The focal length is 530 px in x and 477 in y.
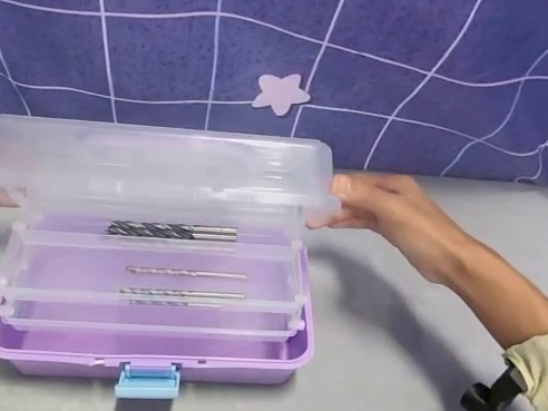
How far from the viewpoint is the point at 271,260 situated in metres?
0.447

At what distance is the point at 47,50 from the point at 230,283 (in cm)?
31.1

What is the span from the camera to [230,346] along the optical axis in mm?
477

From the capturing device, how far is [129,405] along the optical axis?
44.4cm

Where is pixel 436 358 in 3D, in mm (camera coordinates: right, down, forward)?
(161, 169, 522)

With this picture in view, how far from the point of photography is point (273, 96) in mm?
602

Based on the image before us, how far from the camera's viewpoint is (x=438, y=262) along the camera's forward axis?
0.425 metres

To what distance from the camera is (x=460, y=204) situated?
0.689 metres

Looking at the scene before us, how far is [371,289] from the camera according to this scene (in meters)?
0.572

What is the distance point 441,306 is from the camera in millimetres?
568

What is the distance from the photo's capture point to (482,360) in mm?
525

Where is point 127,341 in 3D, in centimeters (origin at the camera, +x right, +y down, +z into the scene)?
(-13.2, 13.7, 46.5)

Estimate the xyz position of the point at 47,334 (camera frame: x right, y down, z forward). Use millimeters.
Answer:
(-207, 132, 469)
